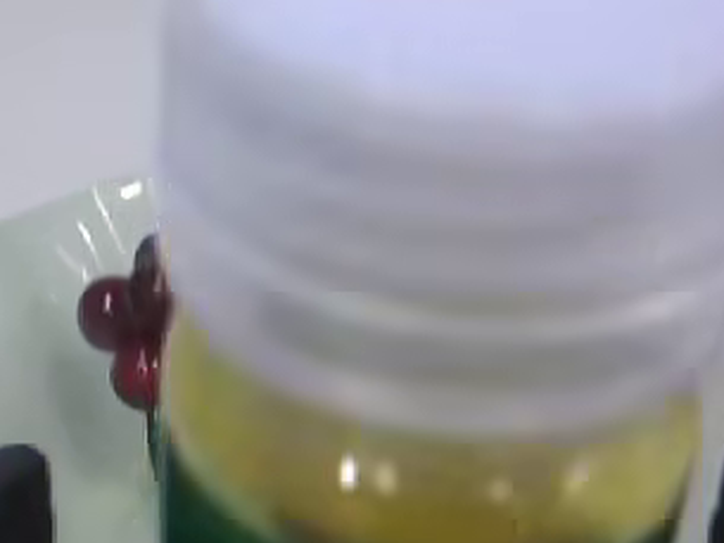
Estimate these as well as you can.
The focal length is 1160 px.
### Given the spot at pixel (36,288) and the spot at pixel (27,91), return the one farther from the camera.
the spot at pixel (27,91)

### Given the spot at pixel (131,439) and the spot at pixel (126,311), return the one farther from the camera.
the spot at pixel (131,439)

### Given 14 cm, is the spot at pixel (29,416) nearer the camera than that? Return a boolean.
false

### Report the depth value at the spot at pixel (110,323). (Unit: centimeters)
around 28.7 cm

### Quick sanity check: the spot at pixel (160,271) more than 10 cm out from the camera? Return a boolean.
true

### Find the real distance, not the image one, between the spot at pixel (126,311) and the spot at pixel (110,323). (Unit: centimeters)
around 0.6 cm

